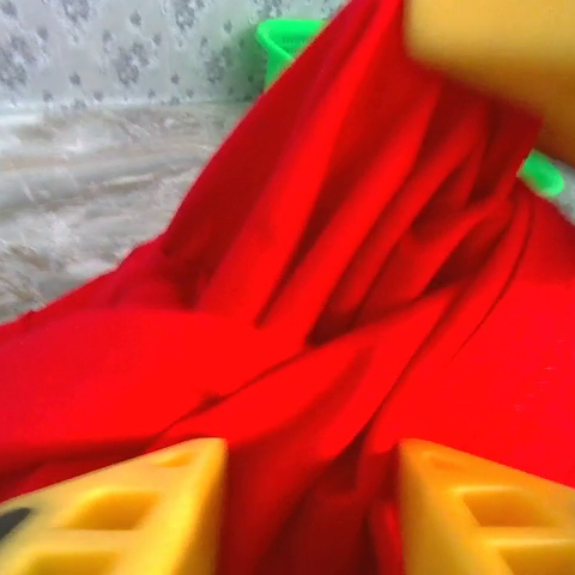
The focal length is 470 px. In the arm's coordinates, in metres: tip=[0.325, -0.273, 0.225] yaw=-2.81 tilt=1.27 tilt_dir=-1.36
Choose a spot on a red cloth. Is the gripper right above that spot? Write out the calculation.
Red cloth: at (358, 286)
Where the gripper would land: (308, 465)
Offset right in the image: about -0.004 m
Offset up in the image: about 0.016 m
Image right, in the arm's axes = (cos(yaw), sin(yaw)) = (cos(-2.81), sin(-2.81)) = (-0.946, -0.326)
Image up, in the arm's axes = (-sin(yaw), cos(yaw)) = (0.326, -0.946)
Move = offset right * image right + offset up * image up = -0.004 * (-0.946, -0.326) + 0.016 * (0.326, -0.946) = (0.009, -0.014) m
Goal = tip + move = (0.325, -0.273) + (0.009, -0.014) = (0.334, -0.287) m
Distance to move = sqrt(0.009^2 + (-0.014)^2) = 0.017 m
Lined up (within 0.02 m)? 0.017 < 0.02, so yes
